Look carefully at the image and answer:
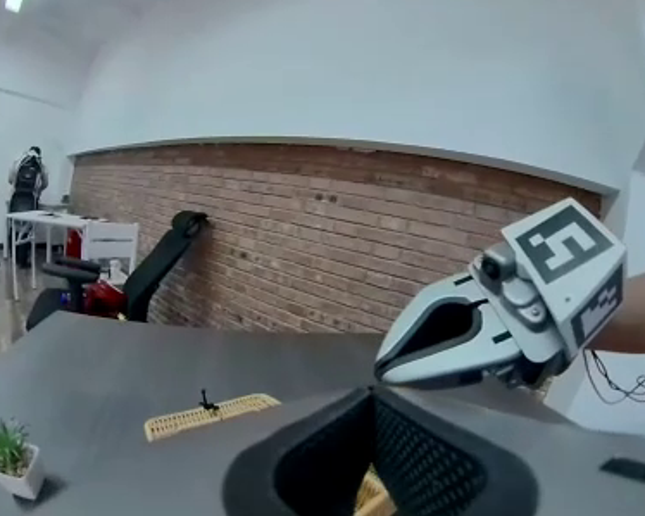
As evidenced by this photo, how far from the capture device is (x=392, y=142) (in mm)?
875

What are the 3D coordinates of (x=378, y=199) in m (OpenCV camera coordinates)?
(0.229, -0.246, 1.047)

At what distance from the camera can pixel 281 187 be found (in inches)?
49.97

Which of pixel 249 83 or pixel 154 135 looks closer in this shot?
pixel 249 83

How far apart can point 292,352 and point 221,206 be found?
1090mm

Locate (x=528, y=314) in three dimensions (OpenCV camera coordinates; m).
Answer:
(0.137, 0.039, 0.140)

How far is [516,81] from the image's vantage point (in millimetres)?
651

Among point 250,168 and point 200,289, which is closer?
point 250,168

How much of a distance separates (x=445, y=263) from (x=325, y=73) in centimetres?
95.2

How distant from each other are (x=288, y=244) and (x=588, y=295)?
1.201 m

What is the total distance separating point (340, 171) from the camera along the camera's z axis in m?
1.124

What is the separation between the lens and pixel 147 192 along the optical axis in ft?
6.178

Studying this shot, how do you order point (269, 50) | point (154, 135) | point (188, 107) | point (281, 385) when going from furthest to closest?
point (154, 135), point (188, 107), point (269, 50), point (281, 385)

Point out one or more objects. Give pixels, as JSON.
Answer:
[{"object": "lid", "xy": [212, 415]}]

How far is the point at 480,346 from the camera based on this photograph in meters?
0.155

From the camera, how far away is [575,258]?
0.118m

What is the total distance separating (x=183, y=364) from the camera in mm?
520

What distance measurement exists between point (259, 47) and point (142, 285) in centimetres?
137.7
